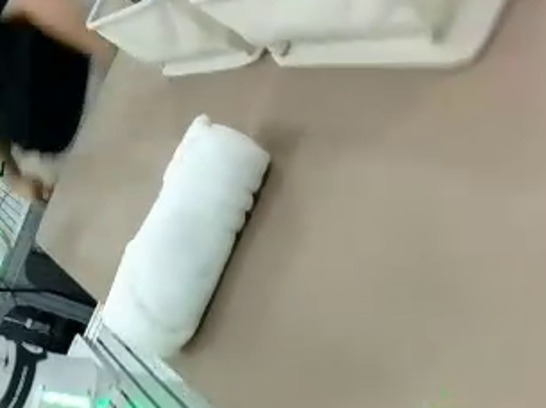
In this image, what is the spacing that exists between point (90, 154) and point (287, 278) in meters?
0.669

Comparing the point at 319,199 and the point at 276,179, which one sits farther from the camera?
the point at 276,179

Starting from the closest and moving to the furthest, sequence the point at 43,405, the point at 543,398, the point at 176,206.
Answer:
the point at 543,398
the point at 176,206
the point at 43,405

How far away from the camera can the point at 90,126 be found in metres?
1.147

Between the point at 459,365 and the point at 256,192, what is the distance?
29.2cm

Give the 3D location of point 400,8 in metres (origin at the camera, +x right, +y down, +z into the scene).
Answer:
(0.085, -0.132, 0.419)

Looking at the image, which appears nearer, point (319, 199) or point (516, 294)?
point (516, 294)

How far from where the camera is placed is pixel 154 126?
88.6 cm

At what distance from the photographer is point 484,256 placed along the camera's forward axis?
370 mm

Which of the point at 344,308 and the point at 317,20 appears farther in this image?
the point at 317,20

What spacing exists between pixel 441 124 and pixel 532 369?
19.5cm

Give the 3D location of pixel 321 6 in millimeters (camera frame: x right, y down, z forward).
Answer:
(37, -148, 470)

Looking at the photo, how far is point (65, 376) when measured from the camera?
992mm

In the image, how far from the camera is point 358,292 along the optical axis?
44.1 centimetres

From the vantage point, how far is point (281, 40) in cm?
58.7

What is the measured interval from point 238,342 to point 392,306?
0.526 ft

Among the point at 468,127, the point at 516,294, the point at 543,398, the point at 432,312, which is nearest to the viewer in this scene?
the point at 543,398

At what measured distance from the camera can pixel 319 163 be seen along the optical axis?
54.0 cm

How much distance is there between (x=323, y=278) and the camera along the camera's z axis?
476mm

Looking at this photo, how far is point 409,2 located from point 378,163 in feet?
0.409

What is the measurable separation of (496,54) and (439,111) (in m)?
0.059

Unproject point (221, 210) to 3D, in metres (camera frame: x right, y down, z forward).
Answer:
(-0.044, 0.005, 0.553)

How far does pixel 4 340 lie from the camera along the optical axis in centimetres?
95.9
